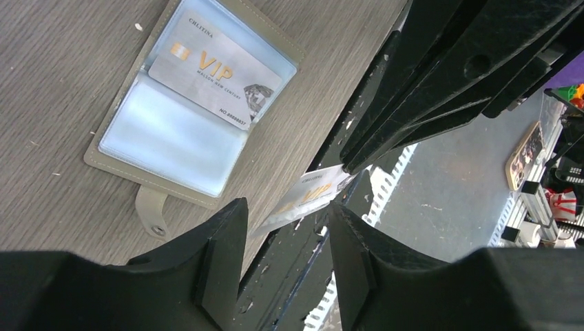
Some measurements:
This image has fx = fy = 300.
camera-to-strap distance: 22.8 cm
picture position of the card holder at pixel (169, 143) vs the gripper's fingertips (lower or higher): higher
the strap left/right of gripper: left
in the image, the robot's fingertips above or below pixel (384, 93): below
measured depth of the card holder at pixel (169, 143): 22.1 cm
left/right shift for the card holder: left 8.8 cm
